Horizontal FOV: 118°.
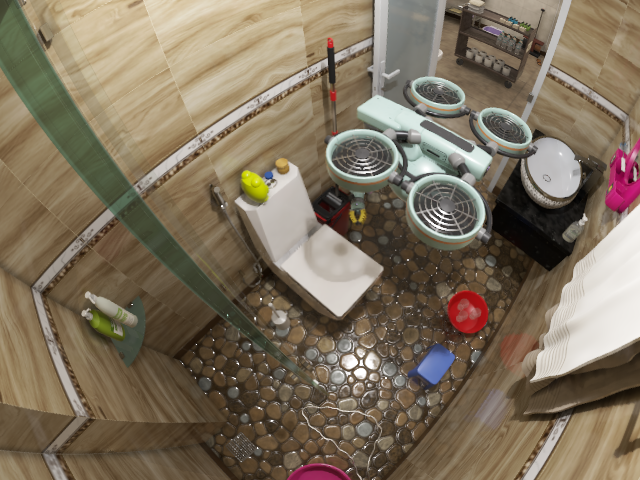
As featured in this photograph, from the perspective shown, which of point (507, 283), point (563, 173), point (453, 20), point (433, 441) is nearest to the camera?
point (433, 441)

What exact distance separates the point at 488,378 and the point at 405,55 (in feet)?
6.189

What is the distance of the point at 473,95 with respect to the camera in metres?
3.200

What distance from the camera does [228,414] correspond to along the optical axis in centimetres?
170.2

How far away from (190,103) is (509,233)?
5.565 feet

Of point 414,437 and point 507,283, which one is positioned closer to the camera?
point 414,437

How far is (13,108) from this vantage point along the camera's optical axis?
0.492 m

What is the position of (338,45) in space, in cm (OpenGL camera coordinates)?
(9.1, 95.8, -132.6)

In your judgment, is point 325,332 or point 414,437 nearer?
point 414,437

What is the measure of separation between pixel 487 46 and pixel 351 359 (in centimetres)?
526.5

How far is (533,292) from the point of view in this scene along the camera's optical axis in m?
1.533

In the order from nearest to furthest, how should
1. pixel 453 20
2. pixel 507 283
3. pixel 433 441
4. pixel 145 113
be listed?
pixel 145 113
pixel 433 441
pixel 507 283
pixel 453 20

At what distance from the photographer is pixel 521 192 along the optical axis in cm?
143.8

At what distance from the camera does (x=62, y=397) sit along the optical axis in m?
0.578

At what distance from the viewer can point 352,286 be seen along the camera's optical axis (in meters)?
1.605

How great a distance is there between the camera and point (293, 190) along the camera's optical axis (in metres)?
1.557

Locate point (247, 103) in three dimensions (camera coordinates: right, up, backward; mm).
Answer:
(-298, 561, -1173)

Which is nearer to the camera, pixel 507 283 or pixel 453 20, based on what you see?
pixel 507 283

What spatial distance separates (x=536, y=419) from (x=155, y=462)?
1.483m

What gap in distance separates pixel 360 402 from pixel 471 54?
4322 millimetres

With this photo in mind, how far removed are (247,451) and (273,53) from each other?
2.126 m

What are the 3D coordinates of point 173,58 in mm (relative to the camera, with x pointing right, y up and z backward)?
(-475, 588, -812)

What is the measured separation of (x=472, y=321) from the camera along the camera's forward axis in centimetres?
189.1
